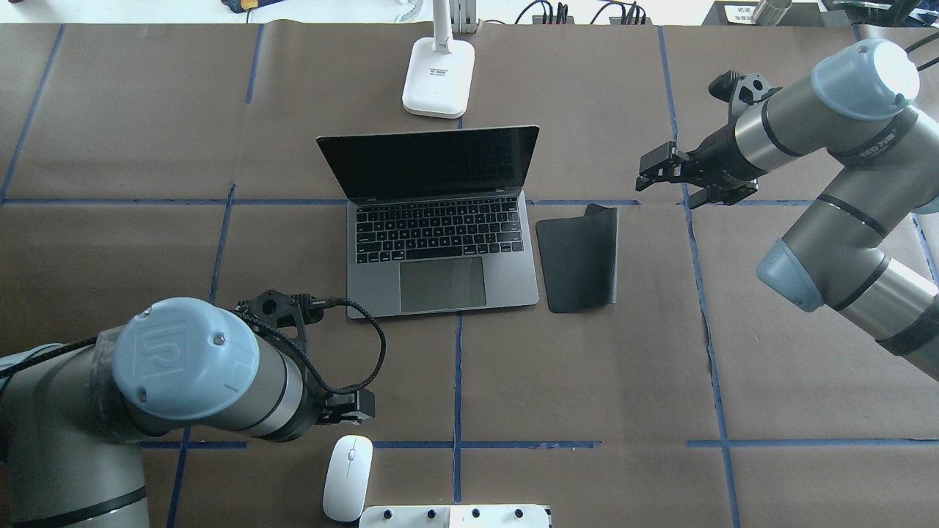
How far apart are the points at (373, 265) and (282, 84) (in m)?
0.416
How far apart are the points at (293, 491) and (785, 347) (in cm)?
78.2
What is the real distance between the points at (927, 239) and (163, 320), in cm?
113.1
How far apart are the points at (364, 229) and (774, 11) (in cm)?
96.4
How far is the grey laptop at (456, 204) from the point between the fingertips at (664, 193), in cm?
33.7
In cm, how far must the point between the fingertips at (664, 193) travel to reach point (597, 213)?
14.7
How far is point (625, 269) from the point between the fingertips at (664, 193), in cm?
15.2
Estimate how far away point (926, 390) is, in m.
0.791
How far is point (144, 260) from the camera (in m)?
0.855
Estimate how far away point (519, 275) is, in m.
0.840
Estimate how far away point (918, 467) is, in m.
0.757
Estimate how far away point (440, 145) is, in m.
0.913
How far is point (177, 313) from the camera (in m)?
0.331
